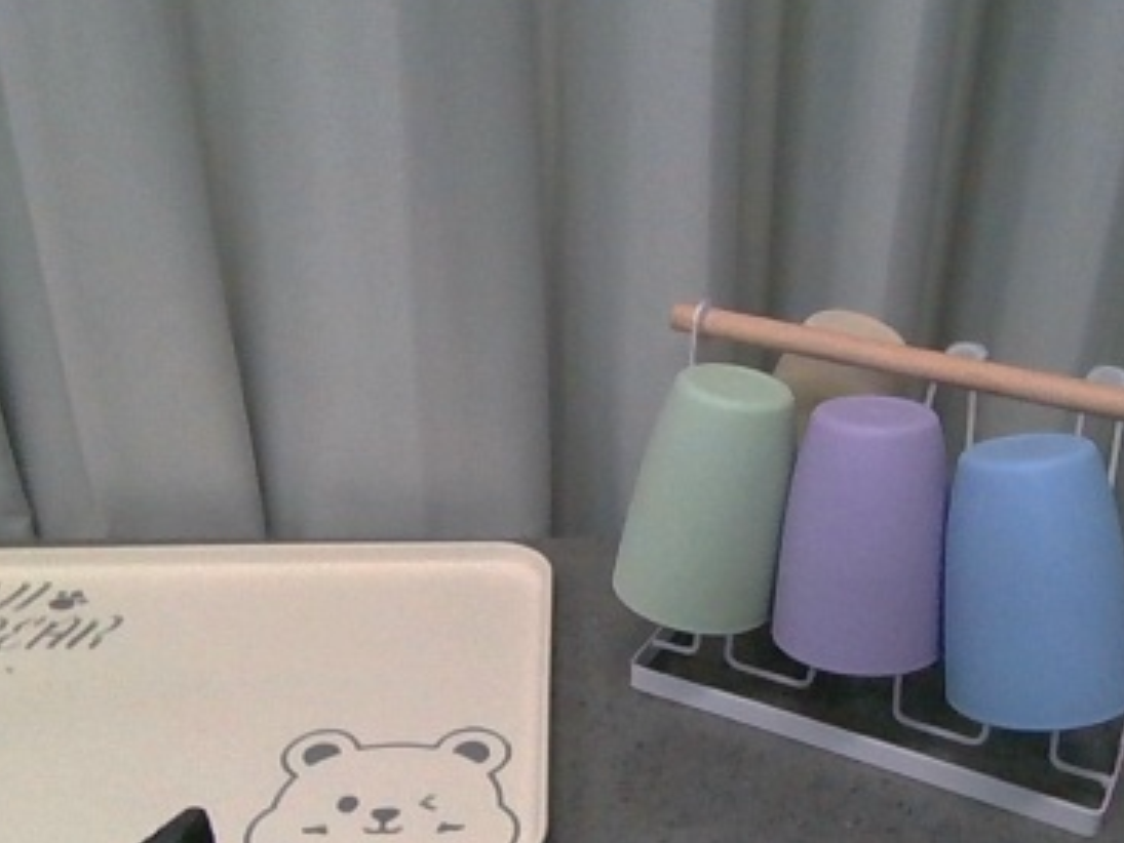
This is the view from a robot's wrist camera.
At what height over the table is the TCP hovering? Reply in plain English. The tool tip's height over the table is 29.7 cm.
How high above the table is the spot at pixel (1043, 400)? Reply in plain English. Measured up from the table, the spot at pixel (1043, 400) is at 17.1 cm.
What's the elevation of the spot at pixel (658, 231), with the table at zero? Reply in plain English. The spot at pixel (658, 231) is 19.1 cm above the table.
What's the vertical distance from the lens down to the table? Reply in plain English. The lens's height over the table is 36.6 cm.
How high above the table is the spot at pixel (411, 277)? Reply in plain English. Measured up from the table, the spot at pixel (411, 277) is at 17.2 cm.
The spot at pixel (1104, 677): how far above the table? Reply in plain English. Relative to the table, the height of the spot at pixel (1104, 677) is 8.5 cm.
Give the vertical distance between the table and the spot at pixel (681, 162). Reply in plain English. Measured up from the table, the spot at pixel (681, 162) is at 22.9 cm.
